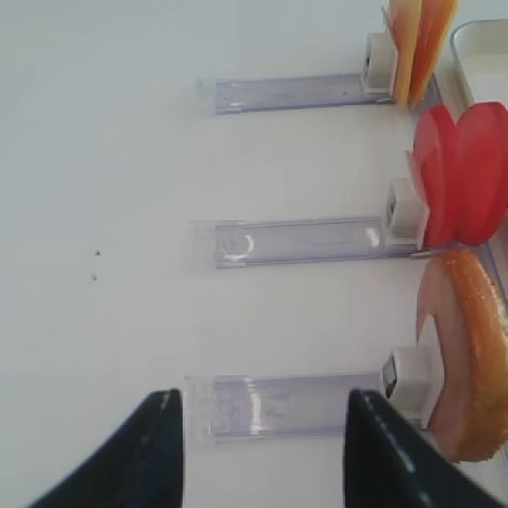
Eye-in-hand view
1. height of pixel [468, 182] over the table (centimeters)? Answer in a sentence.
It's 5.4cm up.
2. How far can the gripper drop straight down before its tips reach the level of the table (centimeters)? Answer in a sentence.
The drop is 20.0cm.
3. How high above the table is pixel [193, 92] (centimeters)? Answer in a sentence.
Its height is 0.0cm.
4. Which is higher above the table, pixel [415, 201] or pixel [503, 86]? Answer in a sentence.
It's pixel [415, 201].
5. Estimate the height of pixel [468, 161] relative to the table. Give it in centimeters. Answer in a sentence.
It's 6.0cm up.
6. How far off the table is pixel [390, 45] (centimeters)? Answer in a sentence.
It's 4.4cm up.
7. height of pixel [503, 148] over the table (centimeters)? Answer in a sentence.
It's 8.0cm up.
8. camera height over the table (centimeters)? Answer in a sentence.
The camera is at 31.4cm.
